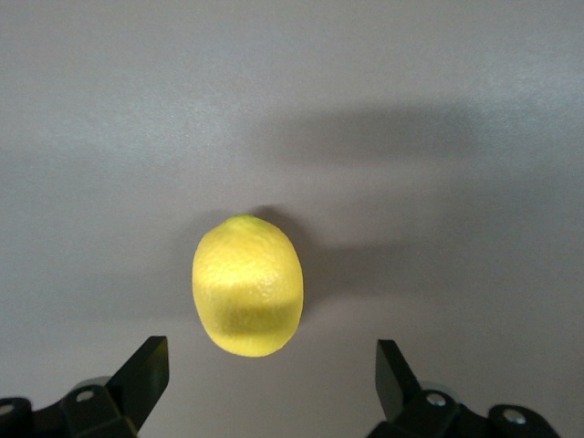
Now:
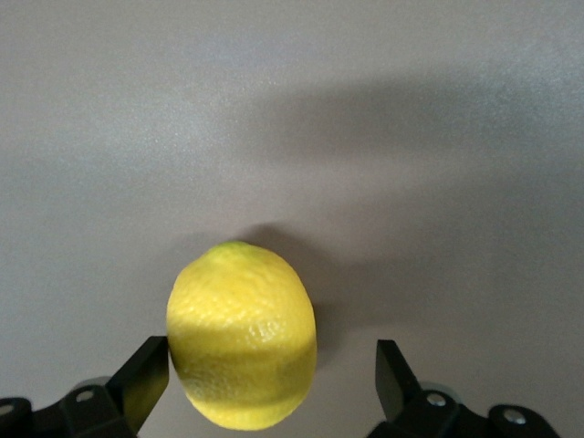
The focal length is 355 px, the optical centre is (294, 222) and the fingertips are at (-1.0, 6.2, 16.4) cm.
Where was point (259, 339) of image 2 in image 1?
[263, 283]
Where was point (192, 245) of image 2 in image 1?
[208, 219]
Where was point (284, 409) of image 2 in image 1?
[278, 338]
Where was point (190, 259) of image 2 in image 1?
[210, 227]
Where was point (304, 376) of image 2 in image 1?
[294, 313]
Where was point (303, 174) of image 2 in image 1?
[299, 168]
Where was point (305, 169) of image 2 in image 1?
[301, 164]
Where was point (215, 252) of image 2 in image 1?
[232, 221]
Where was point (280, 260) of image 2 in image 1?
[279, 230]
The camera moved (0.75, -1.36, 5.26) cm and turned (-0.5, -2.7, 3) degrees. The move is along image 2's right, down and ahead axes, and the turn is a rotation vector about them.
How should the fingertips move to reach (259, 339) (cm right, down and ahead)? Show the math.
Match in image 1: (263, 283)
Lens distortion: small
Without the rotation = (263, 283) rotated by (0.5, 2.7, -3) degrees = (283, 281)
Parallax in y = 281 - 339 = -58 px
Pixels from centre = 281 - 222 = 59 px
Depth = (focal length · move down - pixels from centre · move ahead) / parallax = (355 · (-1.36) - 59 · 5.26) / (-58) = (-482.8 - 310.34) / (-58) = -793.14 / (-58) = 13.7 cm
Right of the camera = (x - centre x) · depth / focal length = (259 - 294) · 13.7 / 355 = -1.4 cm
Down from the camera = (y - centre y) · depth / focal length = (339 - 222) · 13.7 / 355 = 4.5 cm
Offset = (right, down, depth) - fingertips = (-1.4, 4.5, 13.7) - (-1.0, 6.2, 16.4) = (-0.4, -1.7, -2.7) cm
Between the fingers? no
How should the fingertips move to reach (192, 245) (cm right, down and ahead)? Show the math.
Match in image 1: (208, 219)
Lens distortion: small
Without the rotation = (208, 219) rotated by (0.5, 2.7, -3) degrees = (225, 220)
Parallax in x = 225 - 192 = 33 px
Pixels from centre = 225 - 294 = -69 px
Depth = (focal length · move right - pixels from centre · move ahead) / parallax = (355 · 0.75 - (-69) · 5.26) / 33 = (266.25 - (-362.94)) / 33 = 629.19 / 33 = 19.1 cm
Right of the camera = (x - centre x) · depth / focal length = (192 - 294) · 19.1 / 355 = -5.5 cm
Down from the camera = (y - centre y) · depth / focal length = (245 - 222) · 19.1 / 355 = 1.2 cm
Offset = (right, down, depth) - fingertips = (-5.5, 1.2, 19.1) - (-1.0, 6.2, 16.4) = (-4.5, -5.0, 2.7) cm
Between the fingers? no
